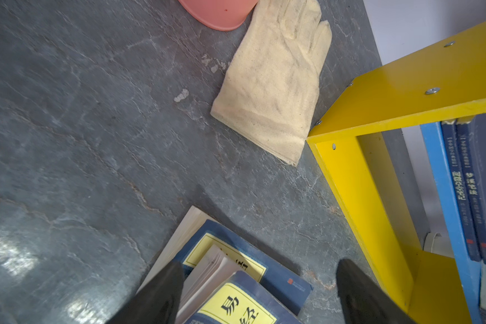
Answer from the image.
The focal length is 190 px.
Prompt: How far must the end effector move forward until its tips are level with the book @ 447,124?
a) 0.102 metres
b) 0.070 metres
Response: a) 0.102 metres

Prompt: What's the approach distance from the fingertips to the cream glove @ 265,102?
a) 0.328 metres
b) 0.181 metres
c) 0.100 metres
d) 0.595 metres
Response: b) 0.181 metres

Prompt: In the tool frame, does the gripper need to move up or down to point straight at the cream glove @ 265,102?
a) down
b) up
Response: b) up

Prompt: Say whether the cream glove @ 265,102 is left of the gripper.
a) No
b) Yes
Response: a) No

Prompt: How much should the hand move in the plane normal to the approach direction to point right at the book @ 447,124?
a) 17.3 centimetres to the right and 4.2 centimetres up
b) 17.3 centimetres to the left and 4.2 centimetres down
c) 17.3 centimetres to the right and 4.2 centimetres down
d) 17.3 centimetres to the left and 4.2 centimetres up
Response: a) 17.3 centimetres to the right and 4.2 centimetres up

